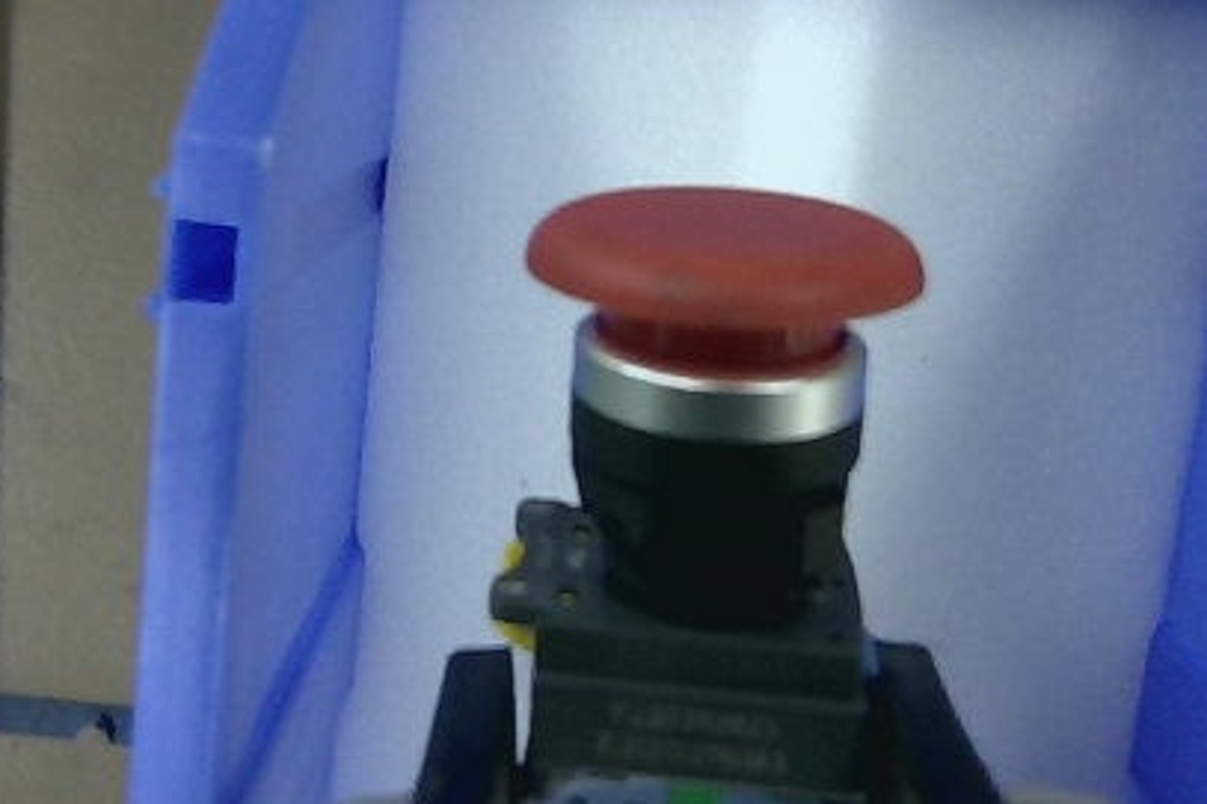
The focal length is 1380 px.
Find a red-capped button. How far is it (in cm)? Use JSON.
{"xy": [704, 277], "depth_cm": 13.6}
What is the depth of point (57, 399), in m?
0.321
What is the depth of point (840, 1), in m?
0.282
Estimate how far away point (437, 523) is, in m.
0.291
